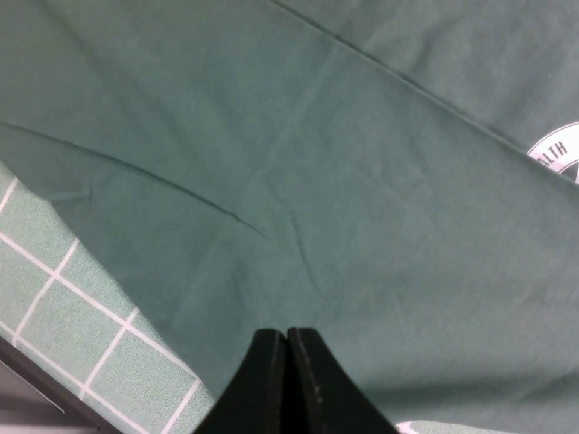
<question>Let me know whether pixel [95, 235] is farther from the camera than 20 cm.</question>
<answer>Yep</answer>
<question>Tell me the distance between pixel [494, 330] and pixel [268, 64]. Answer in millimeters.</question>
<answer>172 mm</answer>
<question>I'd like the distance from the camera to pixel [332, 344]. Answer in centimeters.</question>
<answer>27.5 cm</answer>
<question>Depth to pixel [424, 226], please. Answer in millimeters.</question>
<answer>268 mm</answer>
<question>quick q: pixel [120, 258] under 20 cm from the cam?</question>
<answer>Nope</answer>
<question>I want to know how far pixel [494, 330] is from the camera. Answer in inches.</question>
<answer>10.4 in</answer>
